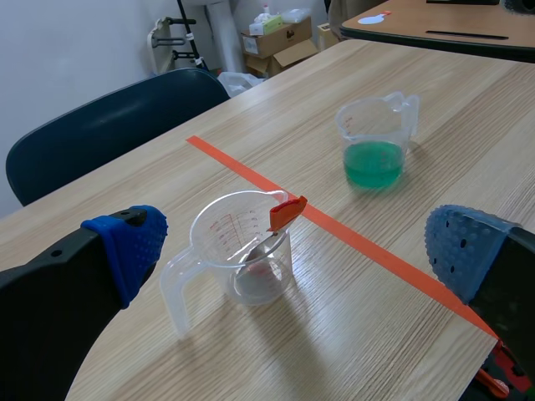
1. Width across the measuring cup seen at 376,125, please. Measure in centimetres. Just the number.
8.0
2. How far off is the measuring cup seen at 376,125 from whoever took this picture? Measure in centimetres. Just the number.
44.6
